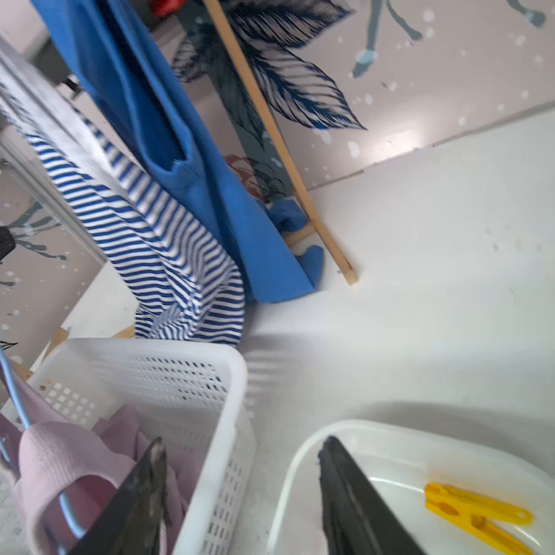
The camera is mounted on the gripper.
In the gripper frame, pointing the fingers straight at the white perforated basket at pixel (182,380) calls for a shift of 65 millimeters to the left and 157 millimeters down.
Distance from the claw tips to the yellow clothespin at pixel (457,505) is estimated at 196 millimeters.
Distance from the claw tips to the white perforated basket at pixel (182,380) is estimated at 255 millimeters.
